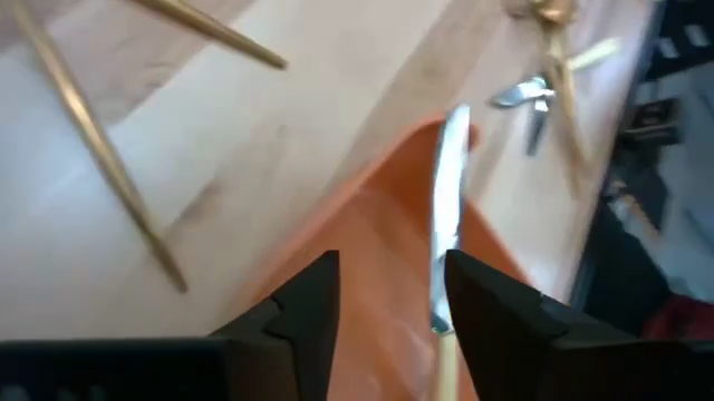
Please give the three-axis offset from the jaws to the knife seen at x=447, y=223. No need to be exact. Right 17 mm, up 11 mm, forward 8 mm.
